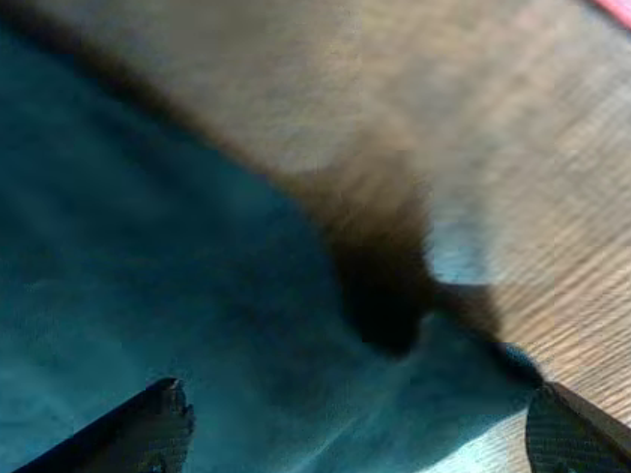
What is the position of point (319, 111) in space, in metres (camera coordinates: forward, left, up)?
(0.077, -0.001, 0.020)

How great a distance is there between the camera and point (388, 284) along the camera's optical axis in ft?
0.327

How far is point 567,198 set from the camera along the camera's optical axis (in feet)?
0.250

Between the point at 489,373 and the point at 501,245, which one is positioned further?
the point at 489,373

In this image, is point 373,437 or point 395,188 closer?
point 395,188

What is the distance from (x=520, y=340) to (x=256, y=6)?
8.3cm

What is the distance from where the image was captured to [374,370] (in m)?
0.114

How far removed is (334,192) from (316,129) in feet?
0.042

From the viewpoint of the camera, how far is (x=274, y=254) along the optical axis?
0.100 metres

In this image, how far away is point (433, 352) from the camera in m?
0.106

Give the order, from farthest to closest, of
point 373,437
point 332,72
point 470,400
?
point 373,437 > point 470,400 > point 332,72

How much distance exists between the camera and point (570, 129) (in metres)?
0.068

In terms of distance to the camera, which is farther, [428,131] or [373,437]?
[373,437]

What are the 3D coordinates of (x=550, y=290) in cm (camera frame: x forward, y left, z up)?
(9.0, -4.5, -1.0)

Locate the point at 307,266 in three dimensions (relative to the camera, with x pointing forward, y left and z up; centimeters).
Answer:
(10.1, 0.1, -0.6)

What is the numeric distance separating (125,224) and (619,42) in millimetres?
92

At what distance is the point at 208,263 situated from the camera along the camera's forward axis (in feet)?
0.348

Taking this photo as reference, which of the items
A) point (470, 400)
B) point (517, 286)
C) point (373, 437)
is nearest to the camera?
point (517, 286)

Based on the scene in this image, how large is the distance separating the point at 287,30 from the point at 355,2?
1.1 cm

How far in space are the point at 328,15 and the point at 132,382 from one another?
0.380 ft

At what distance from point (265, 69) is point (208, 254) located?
0.144 ft

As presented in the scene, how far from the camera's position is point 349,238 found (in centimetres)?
9.3

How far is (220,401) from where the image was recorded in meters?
0.136
